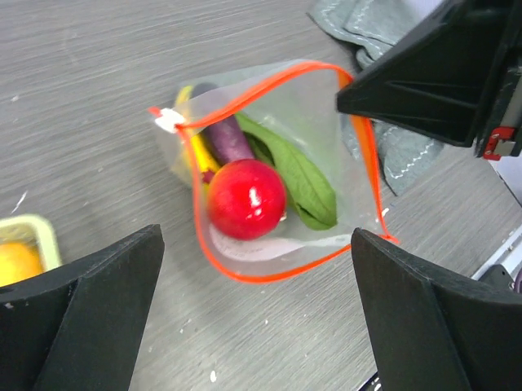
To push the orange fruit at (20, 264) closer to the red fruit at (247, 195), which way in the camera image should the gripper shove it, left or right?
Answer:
right
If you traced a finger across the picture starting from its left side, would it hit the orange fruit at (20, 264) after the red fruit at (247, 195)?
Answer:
no
